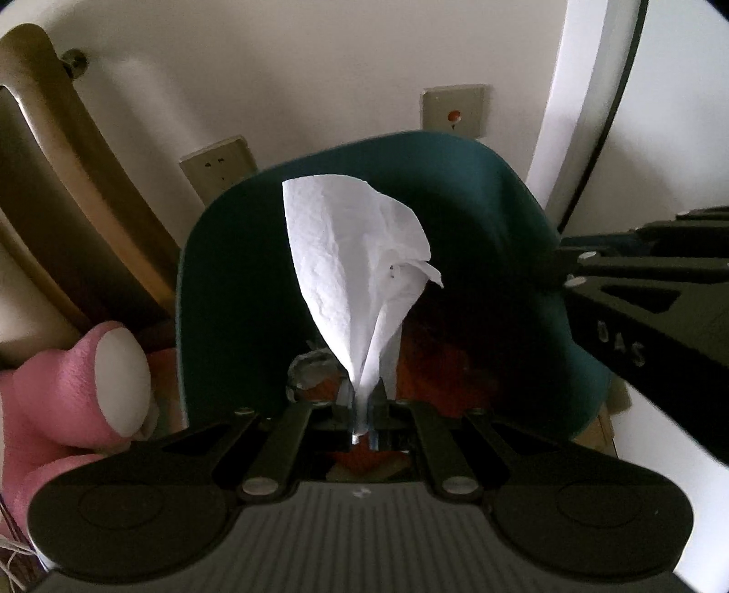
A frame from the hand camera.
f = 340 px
Question: is point (98, 286) nearer to camera compared to point (137, 83)
Answer: no

Question: If you stretched a string from point (559, 81) straight to the bin at (492, 192), how long would it be (centimetres)? No need to be exact. Digits only. Write "missing" for anything that's not in the picture.
Answer: 27

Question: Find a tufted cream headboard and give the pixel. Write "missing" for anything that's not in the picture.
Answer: missing

Question: Find the tissue. Give the pixel, then the depth in centimetres. Write "missing" for anything that's not in the picture.
Answer: (360, 269), 14 cm

